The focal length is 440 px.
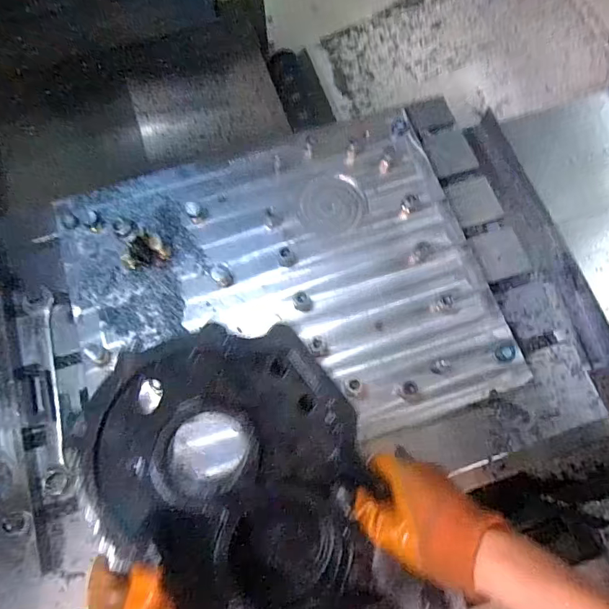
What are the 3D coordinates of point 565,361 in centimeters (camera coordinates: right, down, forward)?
(39.0, 8.5, 65.3)

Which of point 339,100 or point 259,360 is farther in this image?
point 339,100

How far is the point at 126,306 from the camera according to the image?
2.126 feet

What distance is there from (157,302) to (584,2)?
156.9 cm

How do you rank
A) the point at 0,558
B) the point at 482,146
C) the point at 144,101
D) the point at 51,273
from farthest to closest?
the point at 144,101 > the point at 482,146 > the point at 51,273 > the point at 0,558

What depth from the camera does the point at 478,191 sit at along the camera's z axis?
2.425 ft

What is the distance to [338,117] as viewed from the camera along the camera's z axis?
1.392 m

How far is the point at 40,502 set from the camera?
0.588 m

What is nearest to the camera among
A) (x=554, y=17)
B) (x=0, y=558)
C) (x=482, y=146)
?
(x=0, y=558)

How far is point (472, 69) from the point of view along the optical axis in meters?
1.368

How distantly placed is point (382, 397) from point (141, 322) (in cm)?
36.5

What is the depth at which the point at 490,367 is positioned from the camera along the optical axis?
0.624 metres

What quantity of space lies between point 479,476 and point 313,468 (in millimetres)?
421

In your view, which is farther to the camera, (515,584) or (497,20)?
(497,20)

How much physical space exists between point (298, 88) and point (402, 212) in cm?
101.5

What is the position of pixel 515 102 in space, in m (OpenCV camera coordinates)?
(0.636, -0.610, 1.317)

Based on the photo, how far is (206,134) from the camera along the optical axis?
122.7 cm

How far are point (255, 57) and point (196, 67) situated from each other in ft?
0.574

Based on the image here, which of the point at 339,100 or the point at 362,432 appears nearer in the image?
the point at 362,432

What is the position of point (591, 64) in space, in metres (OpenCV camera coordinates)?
(0.838, -0.699, 1.275)

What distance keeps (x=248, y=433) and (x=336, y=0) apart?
1515mm

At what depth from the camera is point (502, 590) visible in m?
0.310

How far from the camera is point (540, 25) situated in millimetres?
1355
